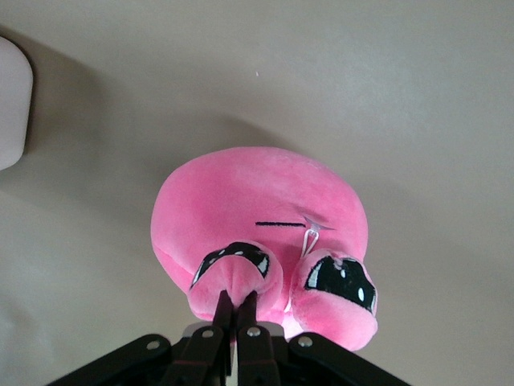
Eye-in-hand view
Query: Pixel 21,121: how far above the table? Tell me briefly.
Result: Relative to the table, the height of pixel 21,121 is 2.9 cm.
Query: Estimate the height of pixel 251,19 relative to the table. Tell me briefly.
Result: Relative to the table, the height of pixel 251,19 is 0.0 cm.
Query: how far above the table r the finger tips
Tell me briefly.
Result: The fingertips are 31.1 cm off the table.
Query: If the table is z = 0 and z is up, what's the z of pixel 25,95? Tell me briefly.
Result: Pixel 25,95 is 2.7 cm above the table.
